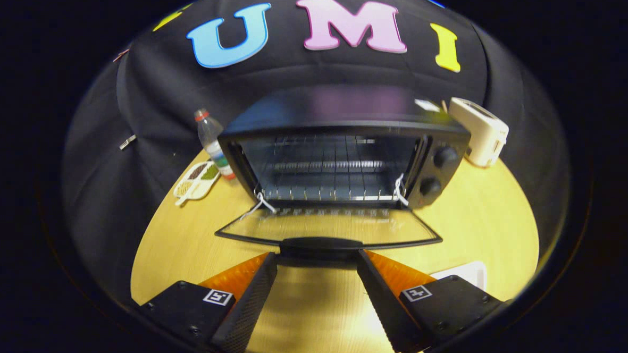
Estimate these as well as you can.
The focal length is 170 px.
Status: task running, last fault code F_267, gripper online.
Need the closer of the plastic bottle at pixel (212,142) and the spot at pixel (198,182) to the camera.
Answer: plastic bottle
Relative to the camera, is the spot at (321,220) nearer than the spot at (361,106)?
Answer: No.
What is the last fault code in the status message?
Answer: F_267
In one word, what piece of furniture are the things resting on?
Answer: Table
Tell me how far into the scene the spot at (229,93) sits, measured from the camera. In inches, please.
Answer: 20.0
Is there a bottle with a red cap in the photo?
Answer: Yes, on the left.
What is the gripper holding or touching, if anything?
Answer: The gripper's fingers are at the front edge of the open oven door, by its handle.
